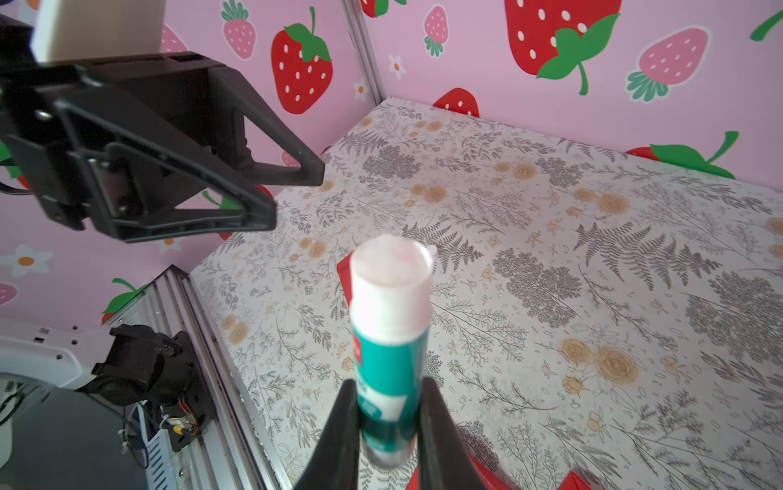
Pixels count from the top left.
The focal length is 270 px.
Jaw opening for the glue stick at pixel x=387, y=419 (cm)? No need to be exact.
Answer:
2 centimetres
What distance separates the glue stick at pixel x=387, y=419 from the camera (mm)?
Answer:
74 millimetres
